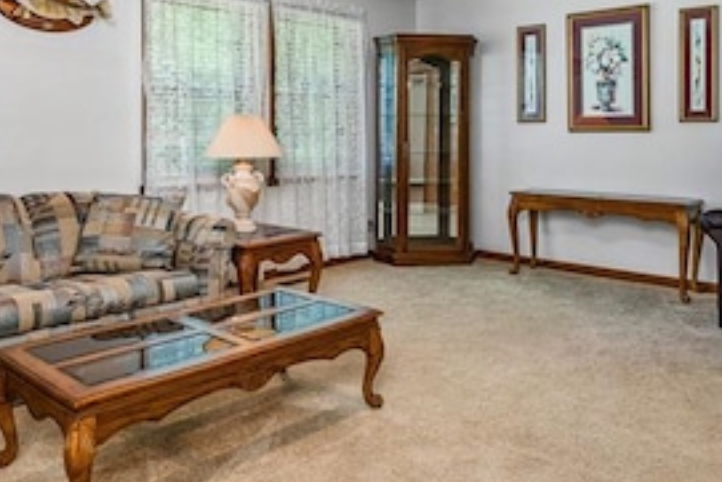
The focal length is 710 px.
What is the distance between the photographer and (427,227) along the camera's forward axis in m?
6.21

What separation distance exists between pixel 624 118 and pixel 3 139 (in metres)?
4.29

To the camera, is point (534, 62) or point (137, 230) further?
point (534, 62)

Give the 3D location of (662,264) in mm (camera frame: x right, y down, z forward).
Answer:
(2221, 136, 5386)

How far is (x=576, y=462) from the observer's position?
2.70 metres

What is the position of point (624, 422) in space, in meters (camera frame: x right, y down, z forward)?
(1.06, 0.69, 3.03)

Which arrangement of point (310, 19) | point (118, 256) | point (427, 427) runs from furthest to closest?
1. point (310, 19)
2. point (118, 256)
3. point (427, 427)

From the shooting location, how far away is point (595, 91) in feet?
18.2

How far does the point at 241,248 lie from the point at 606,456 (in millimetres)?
2081

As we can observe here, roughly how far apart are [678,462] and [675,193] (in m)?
3.03

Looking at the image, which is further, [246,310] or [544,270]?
[544,270]

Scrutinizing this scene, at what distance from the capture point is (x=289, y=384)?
11.1 feet

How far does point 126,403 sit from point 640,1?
465 centimetres

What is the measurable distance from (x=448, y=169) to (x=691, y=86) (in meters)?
2.05

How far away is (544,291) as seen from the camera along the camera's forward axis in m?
5.23

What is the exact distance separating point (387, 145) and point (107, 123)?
2550mm

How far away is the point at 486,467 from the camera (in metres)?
2.66

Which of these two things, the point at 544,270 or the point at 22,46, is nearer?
the point at 22,46

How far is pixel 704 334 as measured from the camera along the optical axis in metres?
4.18

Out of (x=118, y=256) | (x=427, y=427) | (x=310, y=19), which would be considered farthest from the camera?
(x=310, y=19)

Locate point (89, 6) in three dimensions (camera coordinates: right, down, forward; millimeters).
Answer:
(-1635, -1420, 4112)

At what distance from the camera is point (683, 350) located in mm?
3905

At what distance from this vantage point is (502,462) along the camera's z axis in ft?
8.85
